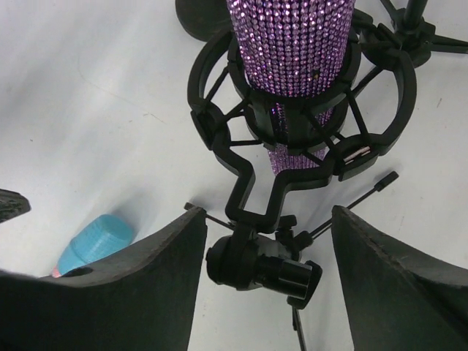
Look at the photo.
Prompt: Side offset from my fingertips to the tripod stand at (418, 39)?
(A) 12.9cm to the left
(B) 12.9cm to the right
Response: (B)

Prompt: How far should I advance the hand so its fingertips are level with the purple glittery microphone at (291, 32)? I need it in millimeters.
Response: 12mm.

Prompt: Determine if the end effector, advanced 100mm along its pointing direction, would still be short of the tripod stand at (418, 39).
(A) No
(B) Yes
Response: (B)

